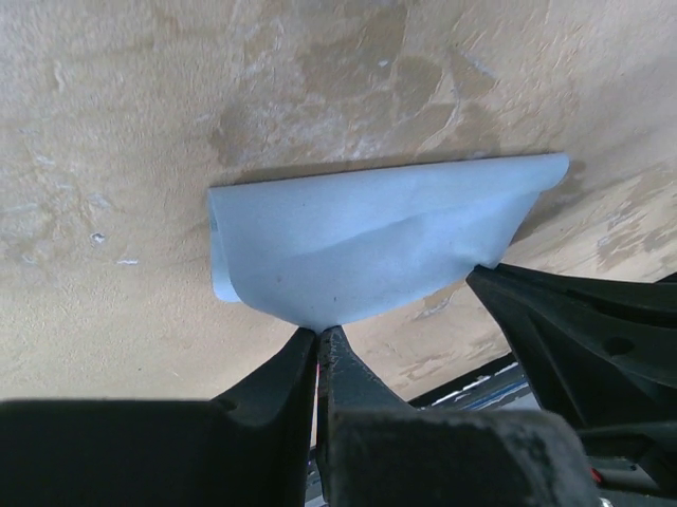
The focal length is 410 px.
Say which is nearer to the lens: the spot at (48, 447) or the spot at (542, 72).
The spot at (48, 447)
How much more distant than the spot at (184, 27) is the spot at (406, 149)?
Approximately 5 cm
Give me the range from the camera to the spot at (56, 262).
Approximately 12 cm
